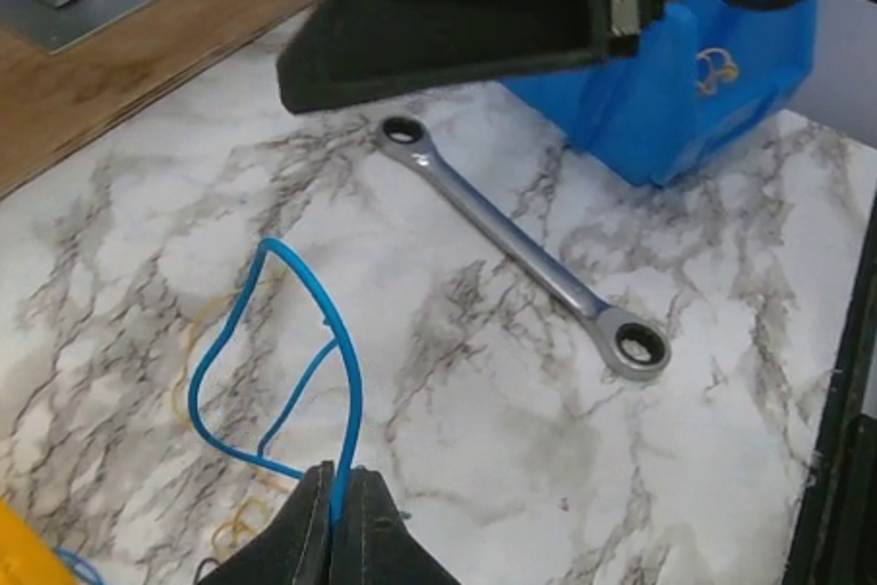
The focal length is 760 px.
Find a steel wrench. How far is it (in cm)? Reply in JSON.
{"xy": [634, 347], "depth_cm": 42.2}
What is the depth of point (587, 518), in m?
0.360
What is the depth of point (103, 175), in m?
0.431
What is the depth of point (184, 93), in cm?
47.9
